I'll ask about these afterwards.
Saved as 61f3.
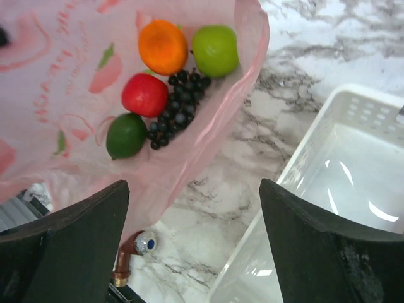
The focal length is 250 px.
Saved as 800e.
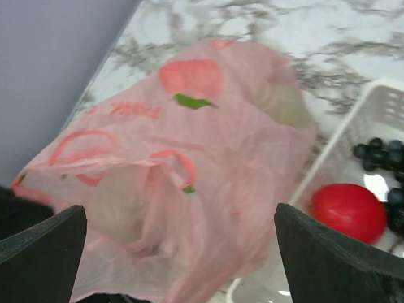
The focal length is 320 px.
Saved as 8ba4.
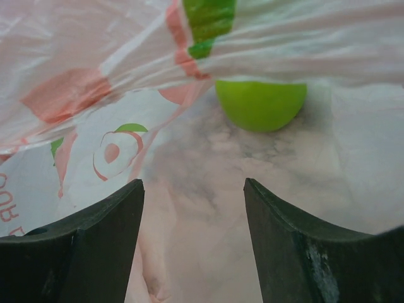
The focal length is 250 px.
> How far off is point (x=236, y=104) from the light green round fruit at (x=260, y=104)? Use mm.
21 millimetres
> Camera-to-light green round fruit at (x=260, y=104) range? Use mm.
203 millimetres
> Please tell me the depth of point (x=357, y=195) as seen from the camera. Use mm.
194 millimetres
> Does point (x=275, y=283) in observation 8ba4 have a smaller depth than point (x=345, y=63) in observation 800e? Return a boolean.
true
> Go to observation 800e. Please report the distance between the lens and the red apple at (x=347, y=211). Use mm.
317 millimetres
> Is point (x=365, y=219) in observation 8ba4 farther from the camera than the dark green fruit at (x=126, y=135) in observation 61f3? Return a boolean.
false
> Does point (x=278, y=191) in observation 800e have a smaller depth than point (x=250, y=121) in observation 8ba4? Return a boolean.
false
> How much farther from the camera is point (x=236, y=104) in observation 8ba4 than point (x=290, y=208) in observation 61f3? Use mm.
112 millimetres
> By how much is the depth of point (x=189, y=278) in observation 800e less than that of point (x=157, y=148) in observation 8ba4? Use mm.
70 millimetres
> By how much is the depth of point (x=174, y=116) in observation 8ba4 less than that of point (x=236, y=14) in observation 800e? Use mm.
245 millimetres
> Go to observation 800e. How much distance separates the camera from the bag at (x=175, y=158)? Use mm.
297 millimetres
